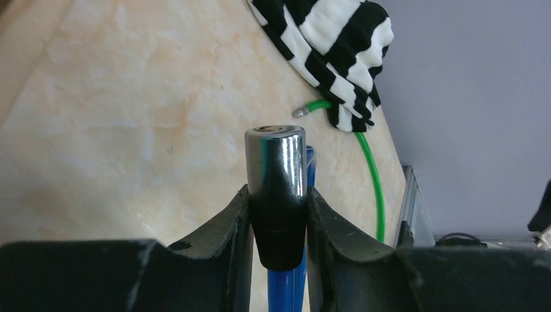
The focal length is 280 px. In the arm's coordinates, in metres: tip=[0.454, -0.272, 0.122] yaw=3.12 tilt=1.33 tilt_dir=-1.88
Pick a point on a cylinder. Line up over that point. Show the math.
Cylinder: pixel (274, 142)
Where the gripper would land: (176, 210)
Error right in the picture ≈ -0.041 m, after correcting for the viewing angle (in raw pixels, the point is right of the landing spot)
Error up in the picture ≈ 0.008 m
Picture right, in the arm's axes = (cos(yaw), sin(yaw)) = (cos(3.12), sin(3.12)) = (-1.000, 0.022)
Picture up, in the arm's axes = (-sin(yaw), cos(yaw)) = (-0.022, -1.000)
Move = error right * picture right + error up * picture up = -0.041 * (-1.000, 0.022) + 0.008 * (-0.022, -1.000) = (0.041, -0.009) m
Goal = tip + move = (0.454, -0.272) + (0.041, -0.009) = (0.495, -0.281) m
Length of the move = sqrt(0.041^2 + (-0.009)^2) = 0.042 m
Lined up before the move (within 0.02 m)? 0.042 >= 0.02, so no
